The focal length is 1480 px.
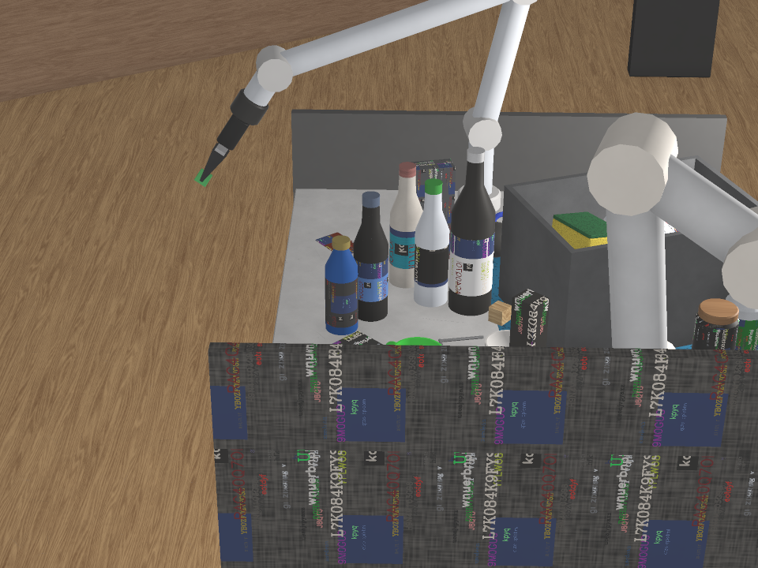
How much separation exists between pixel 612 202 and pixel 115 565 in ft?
5.521

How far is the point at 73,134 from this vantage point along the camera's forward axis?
17.359 feet

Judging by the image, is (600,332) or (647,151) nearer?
(647,151)

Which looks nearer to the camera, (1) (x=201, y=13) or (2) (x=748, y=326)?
(2) (x=748, y=326)

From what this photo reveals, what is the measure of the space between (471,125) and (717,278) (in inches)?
24.26

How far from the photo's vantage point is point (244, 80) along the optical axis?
18.878 feet

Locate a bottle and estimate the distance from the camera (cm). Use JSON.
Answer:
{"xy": [431, 249], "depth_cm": 255.8}

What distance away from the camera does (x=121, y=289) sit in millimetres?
4326

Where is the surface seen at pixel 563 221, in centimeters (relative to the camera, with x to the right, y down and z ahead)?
(31.1, -10.6, 248.6)

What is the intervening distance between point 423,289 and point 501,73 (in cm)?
47.9

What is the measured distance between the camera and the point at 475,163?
2.471 meters

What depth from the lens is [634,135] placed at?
2.029 m

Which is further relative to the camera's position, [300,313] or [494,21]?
[494,21]

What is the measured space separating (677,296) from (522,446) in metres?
0.754

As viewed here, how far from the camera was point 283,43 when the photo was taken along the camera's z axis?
610.5 cm

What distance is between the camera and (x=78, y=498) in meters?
3.465

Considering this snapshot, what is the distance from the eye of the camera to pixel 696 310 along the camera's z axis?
8.129 feet

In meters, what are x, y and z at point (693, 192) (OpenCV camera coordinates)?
(0.432, -0.126, 2.028)
